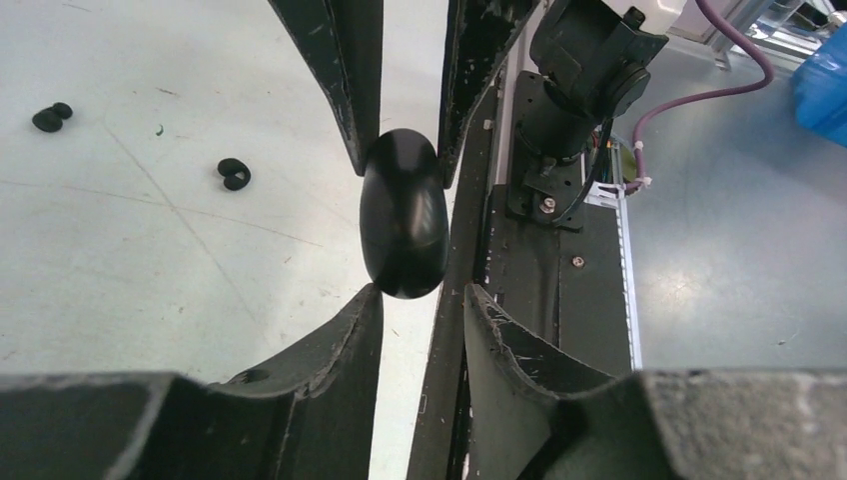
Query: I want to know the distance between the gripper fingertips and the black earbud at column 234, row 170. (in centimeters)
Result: 24.9
